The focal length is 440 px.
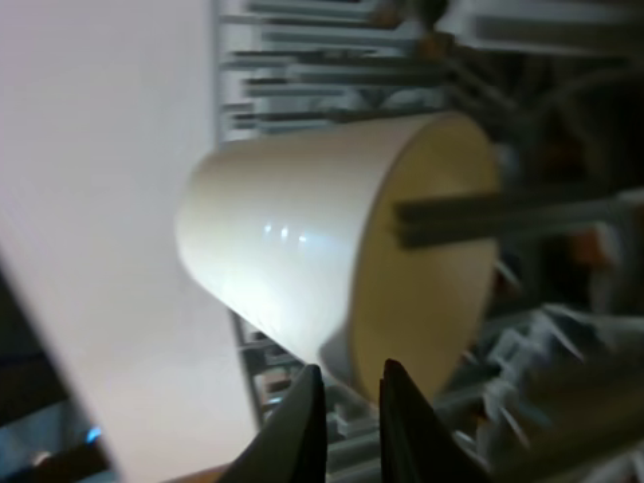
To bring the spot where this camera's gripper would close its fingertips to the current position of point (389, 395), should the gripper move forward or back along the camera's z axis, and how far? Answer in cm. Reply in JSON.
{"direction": "back", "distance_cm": 1.9}

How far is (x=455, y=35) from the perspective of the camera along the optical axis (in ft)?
0.64

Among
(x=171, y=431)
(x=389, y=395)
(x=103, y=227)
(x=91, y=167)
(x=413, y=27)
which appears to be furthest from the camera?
(x=171, y=431)

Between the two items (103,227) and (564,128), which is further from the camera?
(103,227)

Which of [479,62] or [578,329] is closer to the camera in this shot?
[578,329]

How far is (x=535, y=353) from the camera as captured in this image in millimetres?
172

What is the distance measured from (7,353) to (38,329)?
39.03 inches

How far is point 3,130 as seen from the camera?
18.65 inches

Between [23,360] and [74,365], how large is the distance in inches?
34.73

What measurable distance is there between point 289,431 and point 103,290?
2.264ft

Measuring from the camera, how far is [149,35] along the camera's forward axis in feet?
1.46

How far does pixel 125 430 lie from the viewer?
99.7 cm

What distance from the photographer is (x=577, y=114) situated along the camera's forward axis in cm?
14.3

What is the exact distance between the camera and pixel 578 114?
0.468 feet

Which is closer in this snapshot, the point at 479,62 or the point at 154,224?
the point at 479,62

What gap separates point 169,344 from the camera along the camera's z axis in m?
0.82

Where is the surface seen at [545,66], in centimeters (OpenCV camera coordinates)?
(8.1, -6.4, 15.3)

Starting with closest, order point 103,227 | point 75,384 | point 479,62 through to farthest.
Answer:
point 479,62
point 103,227
point 75,384

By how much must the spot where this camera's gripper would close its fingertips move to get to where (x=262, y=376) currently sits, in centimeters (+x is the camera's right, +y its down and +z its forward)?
(-6.2, 9.6, 33.1)

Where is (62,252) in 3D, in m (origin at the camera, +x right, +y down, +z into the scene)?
(-0.350, 0.015, 0.603)

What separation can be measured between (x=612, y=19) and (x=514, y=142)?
0.05 metres

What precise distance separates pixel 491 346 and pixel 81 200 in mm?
531

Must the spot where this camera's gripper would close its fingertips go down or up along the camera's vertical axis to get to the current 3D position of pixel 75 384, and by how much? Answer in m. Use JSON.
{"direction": "down", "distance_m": 0.229}

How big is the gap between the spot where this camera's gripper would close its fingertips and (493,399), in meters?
0.13

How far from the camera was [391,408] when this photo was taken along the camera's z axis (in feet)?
0.24

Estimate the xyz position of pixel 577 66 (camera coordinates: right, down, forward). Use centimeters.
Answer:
(8.6, -5.9, 14.1)

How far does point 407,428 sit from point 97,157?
1.799 feet
